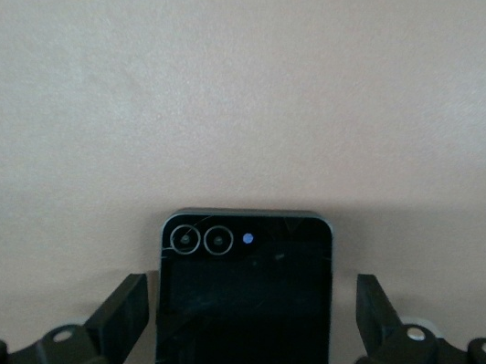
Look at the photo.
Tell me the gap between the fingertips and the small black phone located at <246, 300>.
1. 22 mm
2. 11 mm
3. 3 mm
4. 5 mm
1
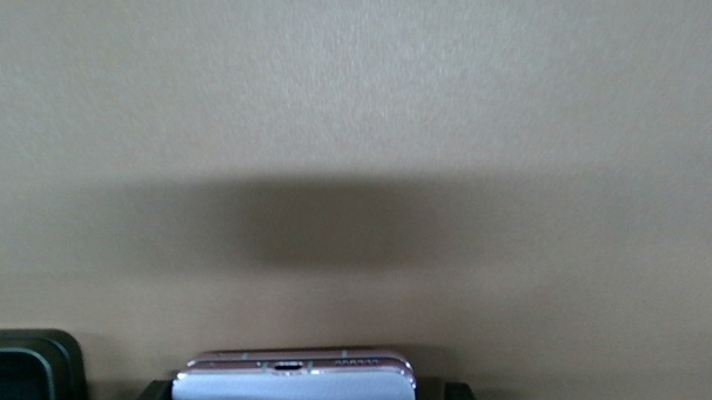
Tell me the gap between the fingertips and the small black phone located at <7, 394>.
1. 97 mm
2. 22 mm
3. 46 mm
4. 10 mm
1
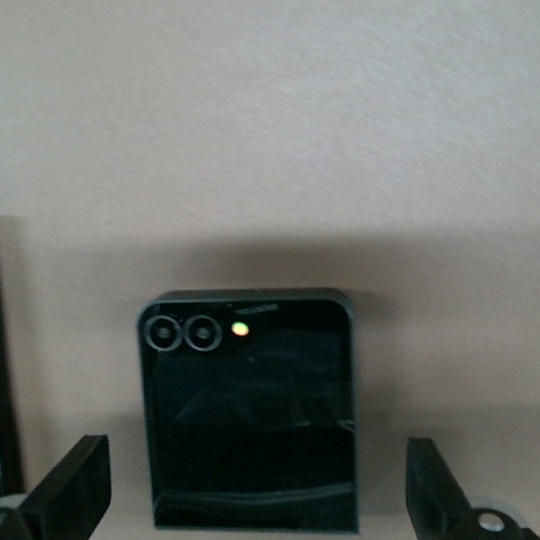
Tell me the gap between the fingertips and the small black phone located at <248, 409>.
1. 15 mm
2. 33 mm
1
